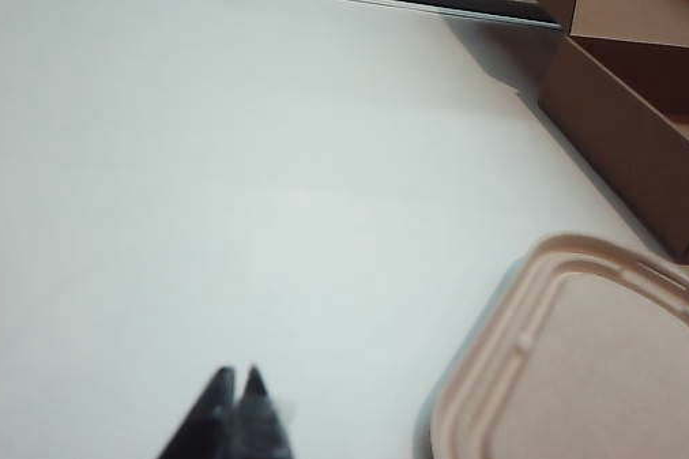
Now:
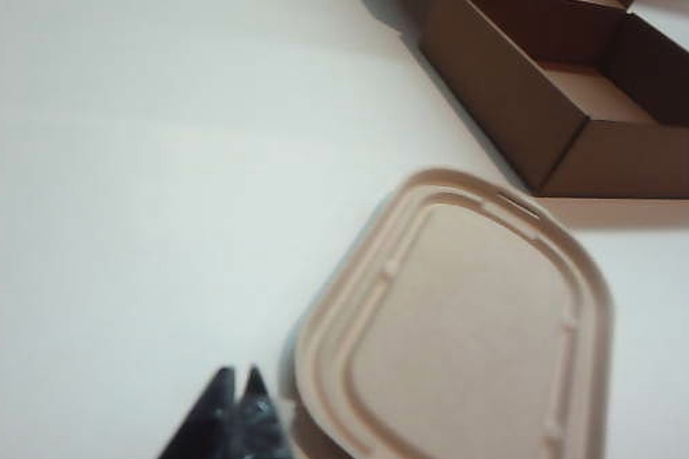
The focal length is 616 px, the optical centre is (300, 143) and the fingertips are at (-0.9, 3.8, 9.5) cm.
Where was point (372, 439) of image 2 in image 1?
out of view
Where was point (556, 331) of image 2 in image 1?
out of view
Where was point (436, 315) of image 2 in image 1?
[578, 394]
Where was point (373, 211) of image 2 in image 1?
[502, 280]
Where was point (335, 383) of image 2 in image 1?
out of view
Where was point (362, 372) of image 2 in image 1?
[502, 450]
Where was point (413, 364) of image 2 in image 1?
[556, 446]
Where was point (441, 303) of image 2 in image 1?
[583, 380]
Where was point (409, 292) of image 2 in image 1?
[547, 367]
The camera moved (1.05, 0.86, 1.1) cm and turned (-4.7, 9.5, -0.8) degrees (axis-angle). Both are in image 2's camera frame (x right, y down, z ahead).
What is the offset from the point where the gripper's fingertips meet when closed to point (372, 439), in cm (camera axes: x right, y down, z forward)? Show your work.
Same point in image 1: out of view, so can't triangulate
Depth by eye ≈ 22.9 cm
Right of the camera = (x - centre x) × depth / focal length = (372 - 300) × 22.9 / 616 = 2.7 cm
Down from the camera = (y - centre y) × depth / focal length = (439 - 143) × 22.9 / 616 = 11.0 cm
From the fingertips = (right, down, depth) - fingertips = (2.7, 11.0, 22.9) - (-0.9, 3.8, 9.5) = (3.6, 7.2, 13.4) cm
Between the fingers? no
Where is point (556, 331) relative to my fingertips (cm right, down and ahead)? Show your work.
Same point in image 1: out of view, so can't triangulate
Depth by eye ≈ 29.8 cm
Right of the camera = (x - centre x) × depth / focal length = (556 - 300) × 29.8 / 616 = 12.4 cm
Down from the camera = (y - centre y) × depth / focal length = (331 - 143) × 29.8 / 616 = 9.1 cm
From the fingertips = (right, down, depth) - fingertips = (12.4, 9.1, 29.8) - (-0.9, 3.8, 9.5) = (13.3, 5.3, 20.3) cm
Between the fingers? no
